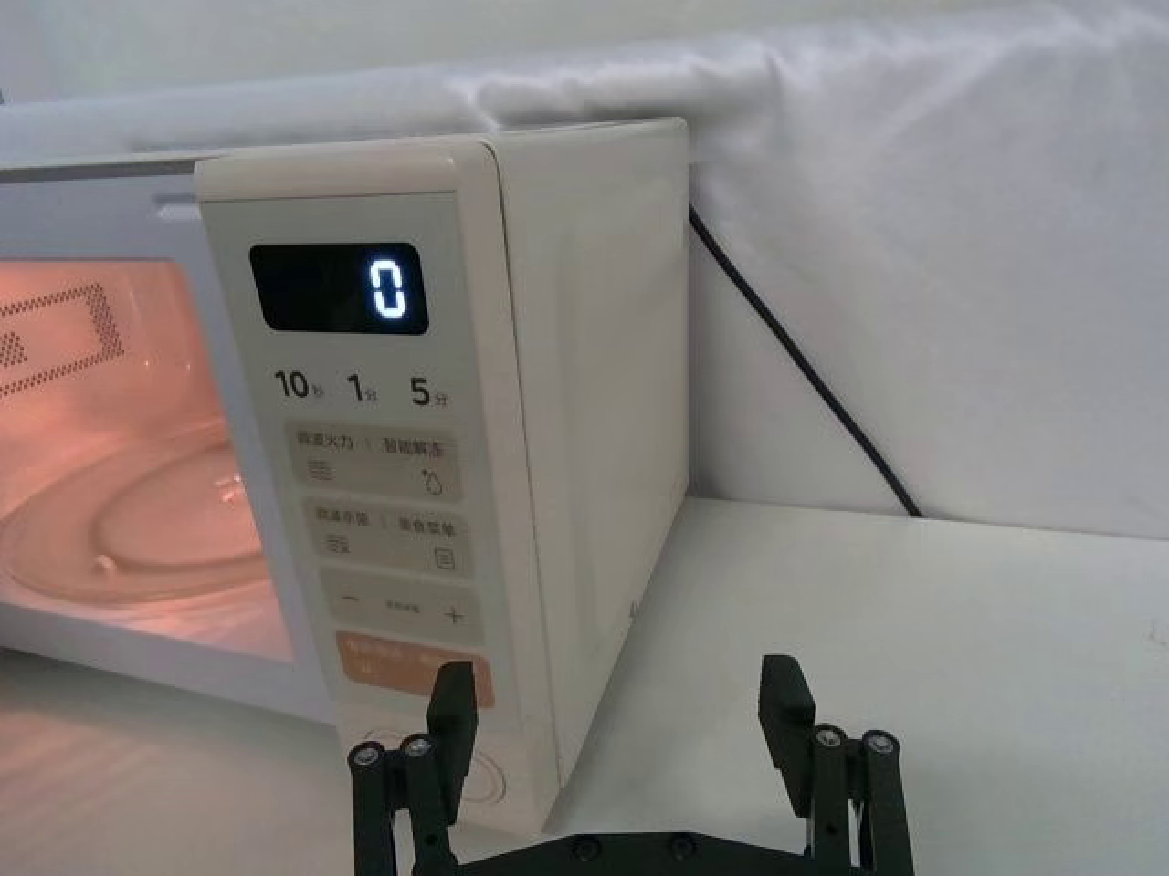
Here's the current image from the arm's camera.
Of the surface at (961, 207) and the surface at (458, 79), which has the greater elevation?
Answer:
the surface at (458, 79)
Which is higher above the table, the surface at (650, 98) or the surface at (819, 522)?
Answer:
the surface at (650, 98)
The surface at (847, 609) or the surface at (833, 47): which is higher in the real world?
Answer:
the surface at (833, 47)
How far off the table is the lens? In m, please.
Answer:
0.257 m
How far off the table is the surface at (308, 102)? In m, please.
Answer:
0.281 m
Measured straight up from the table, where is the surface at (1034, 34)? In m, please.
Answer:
0.287 m
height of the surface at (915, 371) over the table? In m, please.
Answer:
0.106 m
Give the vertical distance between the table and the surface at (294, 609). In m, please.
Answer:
0.106 m
